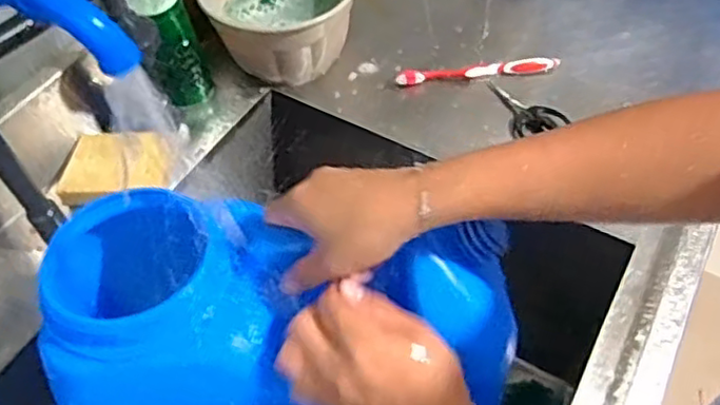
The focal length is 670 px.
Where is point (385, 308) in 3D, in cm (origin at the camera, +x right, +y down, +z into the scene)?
(1.7, 6.6, 43.1)

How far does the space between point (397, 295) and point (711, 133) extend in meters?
0.218

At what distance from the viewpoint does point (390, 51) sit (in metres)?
0.778

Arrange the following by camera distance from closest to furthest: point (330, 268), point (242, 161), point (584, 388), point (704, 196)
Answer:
point (704, 196) < point (330, 268) < point (584, 388) < point (242, 161)

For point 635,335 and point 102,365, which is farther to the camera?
point 635,335

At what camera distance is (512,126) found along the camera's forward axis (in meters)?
0.695

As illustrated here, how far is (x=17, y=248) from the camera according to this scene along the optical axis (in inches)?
26.39

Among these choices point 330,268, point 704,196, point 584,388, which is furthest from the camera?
point 584,388

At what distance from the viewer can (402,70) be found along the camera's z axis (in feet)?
2.448

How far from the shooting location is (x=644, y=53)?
0.740m

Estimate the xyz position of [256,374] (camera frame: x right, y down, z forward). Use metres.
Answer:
(-0.068, 0.114, 0.464)

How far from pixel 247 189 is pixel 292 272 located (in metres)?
0.305

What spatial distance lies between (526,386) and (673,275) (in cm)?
33.6

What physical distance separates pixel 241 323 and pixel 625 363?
31.7 cm

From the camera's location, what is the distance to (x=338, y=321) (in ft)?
1.361

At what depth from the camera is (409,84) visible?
734mm

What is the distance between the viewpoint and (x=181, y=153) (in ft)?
2.350

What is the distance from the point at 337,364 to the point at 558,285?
528mm

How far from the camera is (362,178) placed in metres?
0.433

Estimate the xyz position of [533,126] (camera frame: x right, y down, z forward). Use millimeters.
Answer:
(182, -80, 688)

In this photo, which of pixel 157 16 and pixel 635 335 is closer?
pixel 635 335

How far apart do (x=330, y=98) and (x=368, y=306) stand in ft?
1.216

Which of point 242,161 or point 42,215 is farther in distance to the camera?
point 242,161
